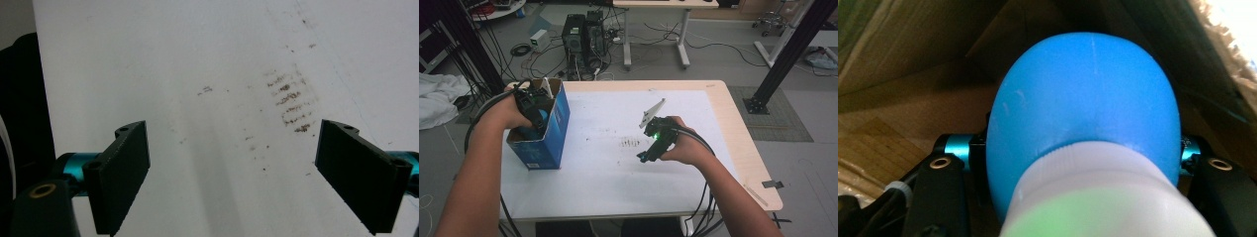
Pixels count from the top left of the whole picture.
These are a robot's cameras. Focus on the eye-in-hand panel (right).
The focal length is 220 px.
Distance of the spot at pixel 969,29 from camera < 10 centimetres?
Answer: no
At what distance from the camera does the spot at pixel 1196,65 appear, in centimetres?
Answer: 7 centimetres
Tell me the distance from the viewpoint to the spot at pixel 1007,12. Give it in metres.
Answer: 0.18 metres
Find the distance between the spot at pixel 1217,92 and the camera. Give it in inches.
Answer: 3 inches
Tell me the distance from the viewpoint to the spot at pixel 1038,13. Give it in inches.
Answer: 7 inches
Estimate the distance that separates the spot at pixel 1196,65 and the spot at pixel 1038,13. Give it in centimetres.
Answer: 15 centimetres
